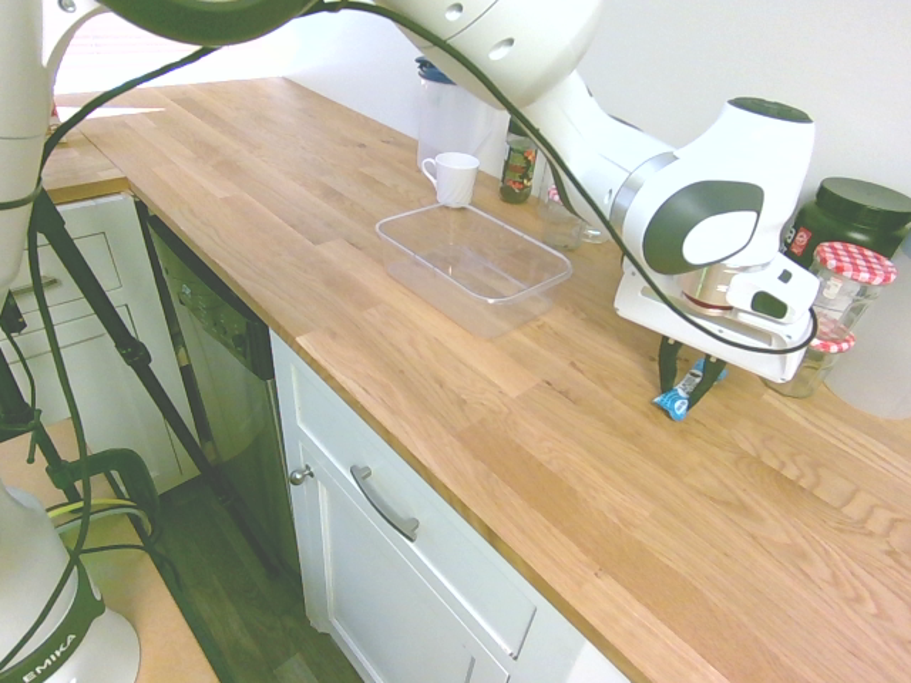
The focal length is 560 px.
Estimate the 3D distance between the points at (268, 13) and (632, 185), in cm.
33.0
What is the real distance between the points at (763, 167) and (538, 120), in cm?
18.2
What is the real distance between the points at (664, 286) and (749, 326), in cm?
9.2
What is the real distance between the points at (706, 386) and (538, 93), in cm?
42.5
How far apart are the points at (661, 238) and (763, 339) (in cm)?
19.5
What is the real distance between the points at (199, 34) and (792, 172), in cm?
44.3
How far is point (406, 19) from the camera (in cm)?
29.6
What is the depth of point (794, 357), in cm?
52.5
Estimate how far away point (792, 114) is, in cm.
43.0
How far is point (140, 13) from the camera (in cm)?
18.9
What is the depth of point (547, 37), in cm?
29.4
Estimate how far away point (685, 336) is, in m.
0.603
